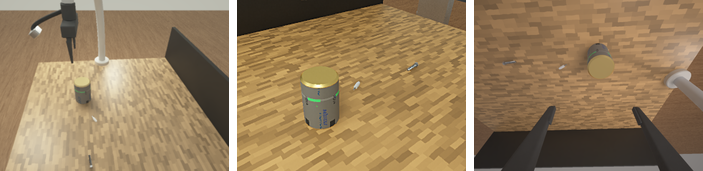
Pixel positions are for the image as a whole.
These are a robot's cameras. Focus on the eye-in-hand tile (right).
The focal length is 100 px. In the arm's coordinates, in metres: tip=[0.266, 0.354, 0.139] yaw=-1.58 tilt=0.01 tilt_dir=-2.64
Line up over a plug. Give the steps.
Plug: at (562, 66)
Where the gripper would land: (591, 61)
Offset right in the picture ≈ -0.105 m
Offset up in the picture ≈ -0.071 m
Picture right, in the arm's axes = (cos(yaw), sin(yaw)) = (cos(-1.58), sin(-1.58)) = (-0.009, -1.000)
Picture up, in the arm's axes = (-sin(yaw), cos(yaw)) = (1.000, -0.009)
Move = offset right · picture right + offset up · picture up = -0.105 · (-0.009, -1.000) + (-0.071) · (1.000, -0.009) = (-0.070, 0.106) m
Goal = tip + move = (0.266, 0.354) + (-0.070, 0.106) = (0.196, 0.460) m
Length of the move = √((-0.070)² + 0.106²) = 0.127 m
Already lined up (within 0.02 m)? 0.127 ≥ 0.02, so no
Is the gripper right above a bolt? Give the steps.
Bolt: at (507, 62)
Where the gripper would land: (591, 61)
Offset right in the picture ≈ -0.302 m
Offset up in the picture ≈ -0.058 m
Picture right, in the arm's axes = (cos(yaw), sin(yaw)) = (cos(-1.58), sin(-1.58)) = (-0.009, -1.000)
Picture up, in the arm's axes = (-sin(yaw), cos(yaw)) = (1.000, -0.009)
Move = offset right · picture right + offset up · picture up = -0.302 · (-0.009, -1.000) + (-0.058) · (1.000, -0.009) = (-0.055, 0.303) m
Goal = tip + move = (0.266, 0.354) + (-0.055, 0.303) = (0.211, 0.657) m
Length of the move = √((-0.055)² + 0.303²) = 0.308 m
Lined up (within 0.02 m)? 0.308 ≥ 0.02, so no
